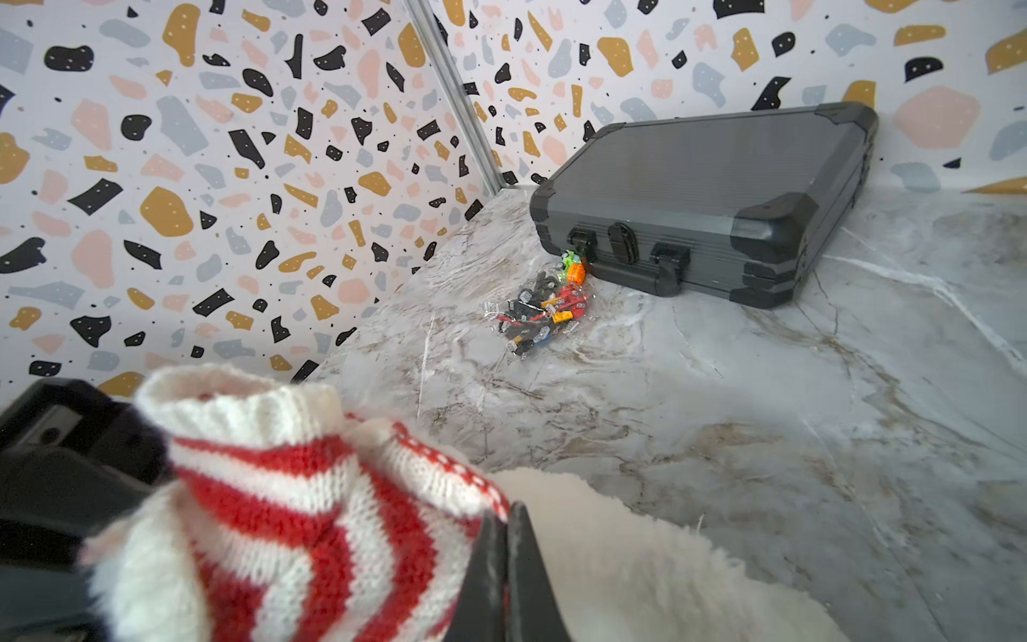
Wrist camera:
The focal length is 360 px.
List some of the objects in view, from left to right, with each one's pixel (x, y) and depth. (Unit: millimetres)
1. bag of colorful toys: [556, 302]; 460 mm
2. dark gray hard case: [738, 207]; 329 mm

